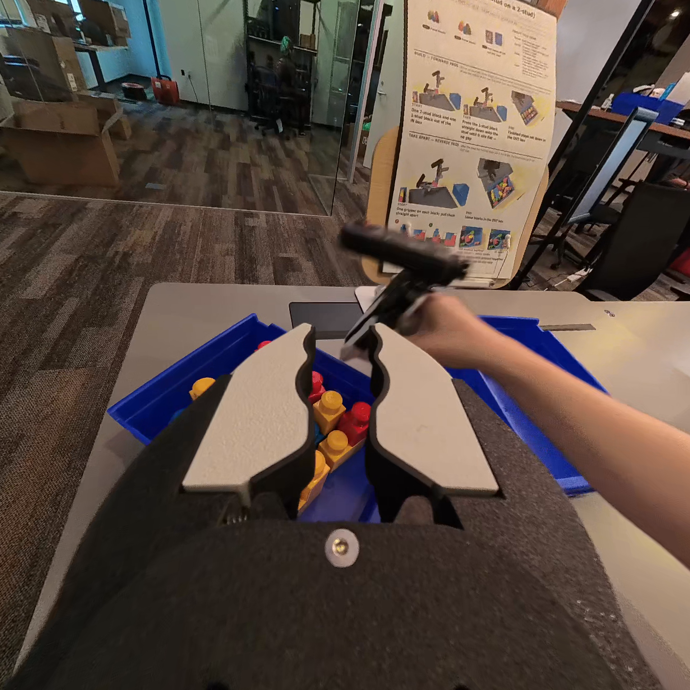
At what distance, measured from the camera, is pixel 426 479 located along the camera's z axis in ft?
0.212

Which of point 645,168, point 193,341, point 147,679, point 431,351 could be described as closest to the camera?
point 147,679

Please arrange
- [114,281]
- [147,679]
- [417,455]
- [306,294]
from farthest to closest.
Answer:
[114,281] → [306,294] → [417,455] → [147,679]

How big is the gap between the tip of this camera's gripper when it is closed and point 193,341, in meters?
0.446

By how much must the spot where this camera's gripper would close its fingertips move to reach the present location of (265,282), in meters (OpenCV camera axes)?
(-0.518, -0.401, 1.753)

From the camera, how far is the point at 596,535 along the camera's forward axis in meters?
0.398

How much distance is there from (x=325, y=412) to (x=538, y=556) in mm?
318

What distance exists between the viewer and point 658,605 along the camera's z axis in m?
0.351

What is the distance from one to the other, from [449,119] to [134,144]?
4453 mm

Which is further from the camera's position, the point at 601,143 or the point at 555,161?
the point at 601,143

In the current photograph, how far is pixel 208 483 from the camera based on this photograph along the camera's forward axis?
0.063 m

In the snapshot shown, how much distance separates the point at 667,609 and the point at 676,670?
0.196ft

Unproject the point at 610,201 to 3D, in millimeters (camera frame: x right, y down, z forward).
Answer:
(2824, -1525, 3076)

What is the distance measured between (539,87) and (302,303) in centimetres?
55.6

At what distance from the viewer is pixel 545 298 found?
2.858 ft

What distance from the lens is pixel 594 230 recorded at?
4045 millimetres

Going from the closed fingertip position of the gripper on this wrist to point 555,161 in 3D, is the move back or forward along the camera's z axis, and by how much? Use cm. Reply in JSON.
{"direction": "forward", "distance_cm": 158.8}

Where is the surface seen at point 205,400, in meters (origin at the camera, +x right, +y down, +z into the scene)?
(-0.041, 0.016, 0.084)

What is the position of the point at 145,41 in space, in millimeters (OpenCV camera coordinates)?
(-3251, -4948, 4714)

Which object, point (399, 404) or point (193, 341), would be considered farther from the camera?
point (193, 341)

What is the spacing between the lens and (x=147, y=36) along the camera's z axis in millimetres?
4681

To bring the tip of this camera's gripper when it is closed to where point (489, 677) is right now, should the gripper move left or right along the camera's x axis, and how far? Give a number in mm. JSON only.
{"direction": "right", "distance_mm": 20}

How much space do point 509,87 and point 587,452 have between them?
553mm

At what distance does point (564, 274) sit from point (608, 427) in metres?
3.328

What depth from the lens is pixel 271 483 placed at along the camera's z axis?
0.217ft

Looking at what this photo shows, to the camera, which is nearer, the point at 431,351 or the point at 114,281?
the point at 431,351

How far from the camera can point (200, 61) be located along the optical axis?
497.6 cm
